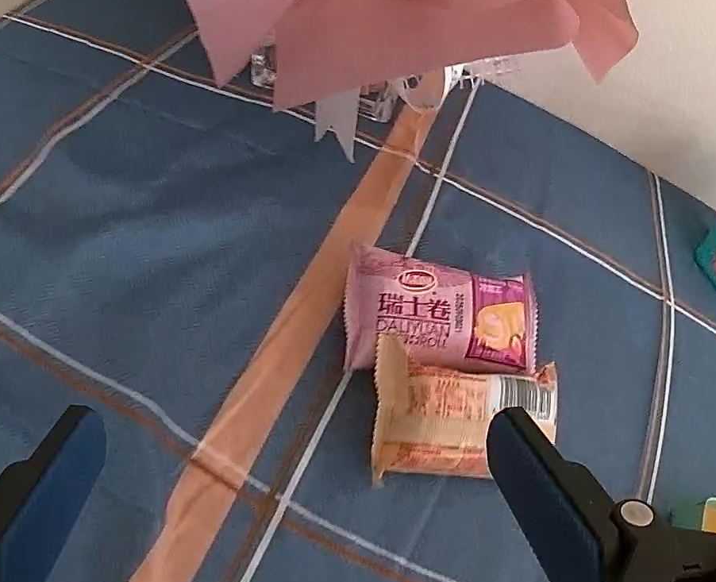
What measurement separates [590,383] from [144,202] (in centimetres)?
28.1

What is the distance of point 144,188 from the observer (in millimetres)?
262

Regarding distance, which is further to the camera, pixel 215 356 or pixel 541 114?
pixel 541 114

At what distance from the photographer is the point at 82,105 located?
0.946ft

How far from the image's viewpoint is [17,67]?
29.7 cm

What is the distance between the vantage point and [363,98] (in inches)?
13.43

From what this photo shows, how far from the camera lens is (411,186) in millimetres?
306

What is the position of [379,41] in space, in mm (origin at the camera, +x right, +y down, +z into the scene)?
(12, -110, 197)

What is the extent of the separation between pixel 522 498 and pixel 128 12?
1.552 feet

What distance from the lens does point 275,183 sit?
286 millimetres

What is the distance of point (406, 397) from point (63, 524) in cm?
14.7

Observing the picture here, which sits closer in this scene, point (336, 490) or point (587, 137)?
point (336, 490)

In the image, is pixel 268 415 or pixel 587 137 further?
pixel 587 137

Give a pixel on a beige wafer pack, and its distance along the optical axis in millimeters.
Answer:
(455,418), 194 millimeters

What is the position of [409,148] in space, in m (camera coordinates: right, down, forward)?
(0.037, -0.098, 0.327)

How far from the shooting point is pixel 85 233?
0.779 feet

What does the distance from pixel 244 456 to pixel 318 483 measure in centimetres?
3.5

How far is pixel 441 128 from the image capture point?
0.351m

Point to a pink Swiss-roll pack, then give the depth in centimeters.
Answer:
[443, 318], 22.7 centimeters
